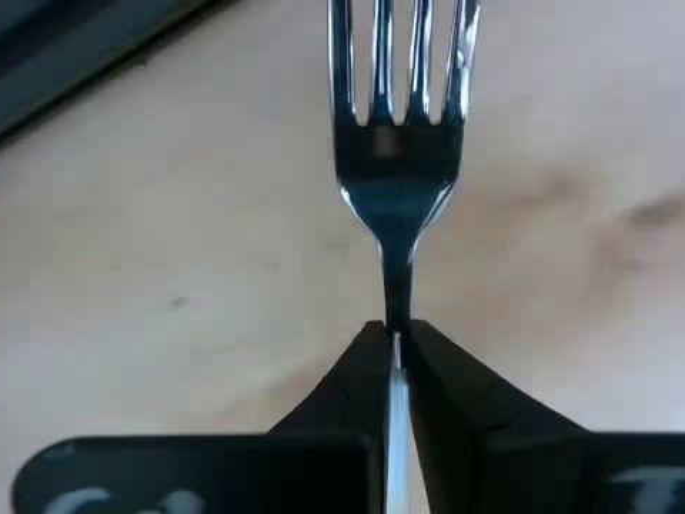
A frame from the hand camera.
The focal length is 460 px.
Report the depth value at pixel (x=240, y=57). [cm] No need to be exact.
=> 11 cm
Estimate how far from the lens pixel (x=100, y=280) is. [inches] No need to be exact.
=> 5 in
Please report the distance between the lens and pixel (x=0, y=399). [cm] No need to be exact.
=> 15 cm
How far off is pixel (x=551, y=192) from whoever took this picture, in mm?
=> 119 mm
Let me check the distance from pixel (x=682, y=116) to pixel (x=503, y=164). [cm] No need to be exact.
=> 4 cm
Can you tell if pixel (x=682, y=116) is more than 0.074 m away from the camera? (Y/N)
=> Y
